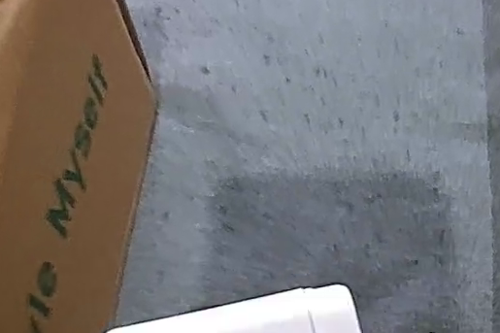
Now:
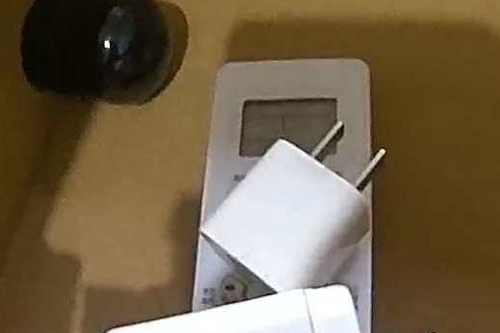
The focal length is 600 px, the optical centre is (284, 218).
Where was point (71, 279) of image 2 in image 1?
out of view
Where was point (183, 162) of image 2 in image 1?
out of view
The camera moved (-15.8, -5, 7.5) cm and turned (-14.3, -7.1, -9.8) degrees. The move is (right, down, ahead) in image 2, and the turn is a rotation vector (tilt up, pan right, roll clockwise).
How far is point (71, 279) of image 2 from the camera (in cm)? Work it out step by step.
In image 1: out of view, so can't triangulate
Estimated depth ~ 18.4 cm
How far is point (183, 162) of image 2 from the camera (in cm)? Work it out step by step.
In image 1: out of view, so can't triangulate
Estimated depth ~ 18.8 cm
